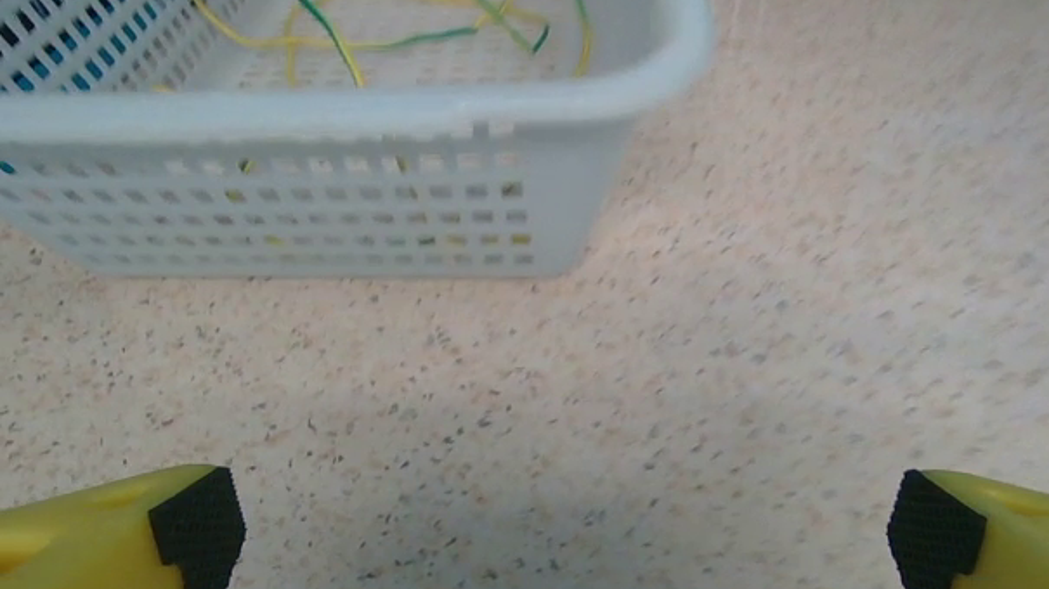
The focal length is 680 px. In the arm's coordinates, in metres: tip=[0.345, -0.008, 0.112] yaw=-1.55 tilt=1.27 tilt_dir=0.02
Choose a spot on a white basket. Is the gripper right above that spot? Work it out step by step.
White basket: at (472, 163)
Where the gripper would land: below the image
Gap right in the image ≈ -0.028 m
Gap up in the image ≈ 0.119 m
Image right, in the arm's axes = (cos(yaw), sin(yaw)) = (cos(-1.55), sin(-1.55)) = (0.021, -1.000)
Image up, in the arm's axes = (-sin(yaw), cos(yaw)) = (1.000, 0.021)
Move = gap right × image right + gap up × image up = -0.028 × (0.021, -1.000) + 0.119 × (1.000, 0.021) = (0.118, 0.030) m
Goal = tip + move = (0.345, -0.008) + (0.118, 0.030) = (0.463, 0.022) m
Distance to move = √(0.118² + 0.030²) = 0.122 m
Lined up (within 0.02 m)? 0.122 ≥ 0.02, so no
